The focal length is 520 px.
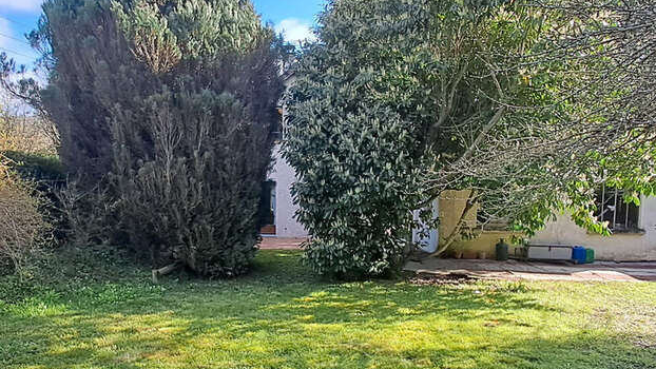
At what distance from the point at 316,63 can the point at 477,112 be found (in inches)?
111

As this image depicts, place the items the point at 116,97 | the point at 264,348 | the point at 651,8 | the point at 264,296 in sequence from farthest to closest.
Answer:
the point at 116,97
the point at 264,296
the point at 264,348
the point at 651,8

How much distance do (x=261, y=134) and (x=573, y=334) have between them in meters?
5.92

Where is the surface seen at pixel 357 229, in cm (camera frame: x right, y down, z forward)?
(44, 75, 844)

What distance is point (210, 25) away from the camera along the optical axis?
9084mm

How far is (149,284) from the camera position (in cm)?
808

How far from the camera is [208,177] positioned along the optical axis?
870cm

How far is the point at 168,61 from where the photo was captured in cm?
877

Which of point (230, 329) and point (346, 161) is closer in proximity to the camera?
point (230, 329)

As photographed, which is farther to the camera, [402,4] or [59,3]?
[59,3]

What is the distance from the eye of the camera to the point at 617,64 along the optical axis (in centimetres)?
445

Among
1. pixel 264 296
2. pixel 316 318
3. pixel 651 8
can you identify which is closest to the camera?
pixel 651 8

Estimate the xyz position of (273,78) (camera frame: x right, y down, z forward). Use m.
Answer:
(-1.06, -1.97, 9.96)

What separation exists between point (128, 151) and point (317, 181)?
3.24 metres

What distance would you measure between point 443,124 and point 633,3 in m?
4.69

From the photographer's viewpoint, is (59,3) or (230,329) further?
(59,3)

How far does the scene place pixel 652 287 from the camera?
30.2ft

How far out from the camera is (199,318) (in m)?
6.04

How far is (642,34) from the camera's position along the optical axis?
4.07 meters

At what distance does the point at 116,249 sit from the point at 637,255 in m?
12.4

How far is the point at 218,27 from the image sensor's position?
931 cm

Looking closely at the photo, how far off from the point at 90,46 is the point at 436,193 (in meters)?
6.45

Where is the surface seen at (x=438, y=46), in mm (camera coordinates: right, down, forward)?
(1696, -2125, 8507)
